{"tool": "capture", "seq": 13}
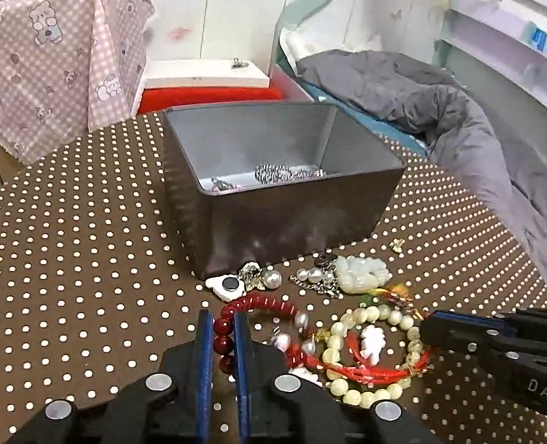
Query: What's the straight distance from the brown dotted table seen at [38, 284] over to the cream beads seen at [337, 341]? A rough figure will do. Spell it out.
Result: One hundred eighty-one millimetres.
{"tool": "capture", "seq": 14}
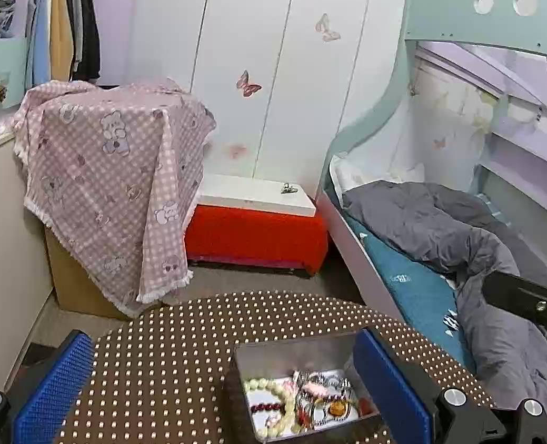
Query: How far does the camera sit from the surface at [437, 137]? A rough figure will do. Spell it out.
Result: One thousand seven hundred ninety-one millimetres.
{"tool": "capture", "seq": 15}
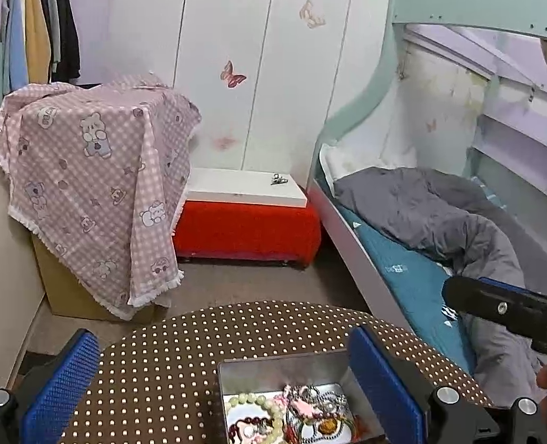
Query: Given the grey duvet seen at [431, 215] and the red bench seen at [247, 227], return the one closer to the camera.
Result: The grey duvet.
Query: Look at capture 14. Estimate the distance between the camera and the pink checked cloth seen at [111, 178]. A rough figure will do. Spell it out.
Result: Eight hundred sixty-seven millimetres.
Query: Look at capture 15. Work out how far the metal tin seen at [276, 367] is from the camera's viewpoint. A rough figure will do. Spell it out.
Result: Two hundred sixty-seven millimetres.
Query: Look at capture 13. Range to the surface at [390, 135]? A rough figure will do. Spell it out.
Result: One thousand ninety-three millimetres.
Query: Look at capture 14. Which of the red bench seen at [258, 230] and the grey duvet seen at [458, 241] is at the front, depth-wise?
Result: The grey duvet.
